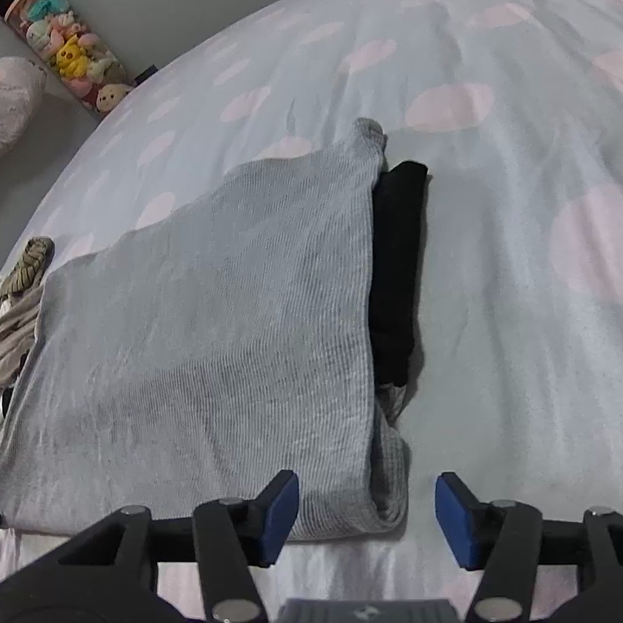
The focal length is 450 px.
I need the width of the black garment at pixel (401, 188). Use inches. Roughly is fine.
1 in
Camera distance of the grey fabric at pixel (169, 392)?
A. 7 in B. 3 in C. 5 in D. 10 in
D.
